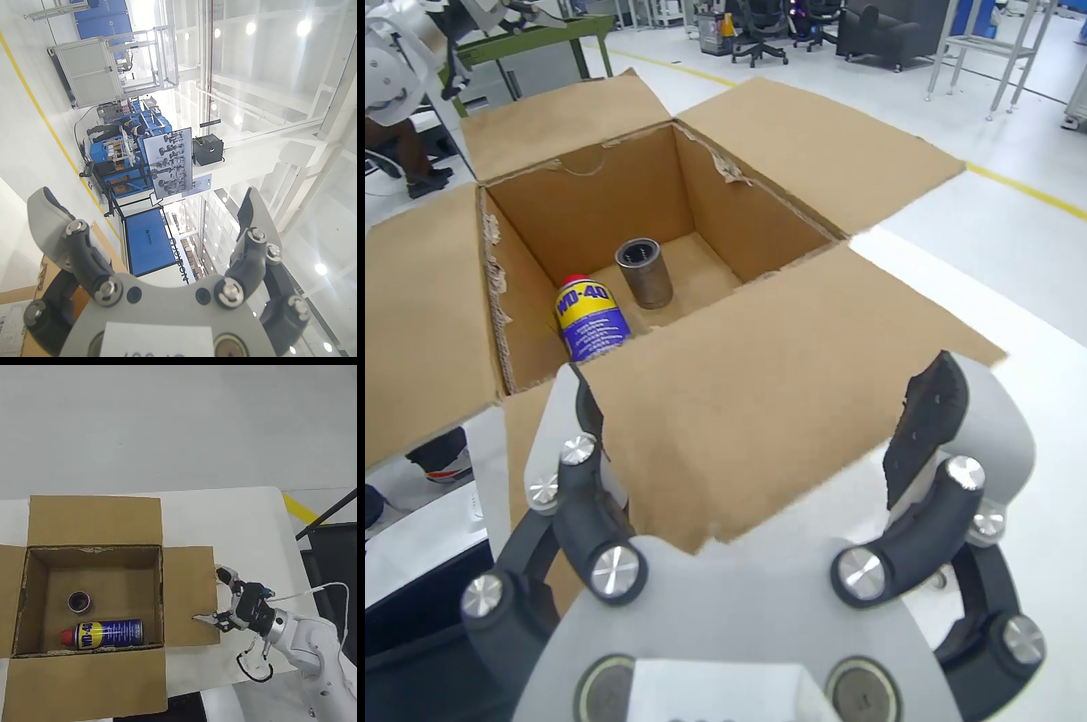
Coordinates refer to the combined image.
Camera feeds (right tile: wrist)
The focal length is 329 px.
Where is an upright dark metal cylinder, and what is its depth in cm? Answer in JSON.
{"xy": [644, 271], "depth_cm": 36.9}
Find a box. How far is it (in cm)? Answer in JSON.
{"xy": [602, 198], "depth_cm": 40.5}
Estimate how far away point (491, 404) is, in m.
0.18
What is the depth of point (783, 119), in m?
0.33
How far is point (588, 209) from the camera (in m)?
0.40
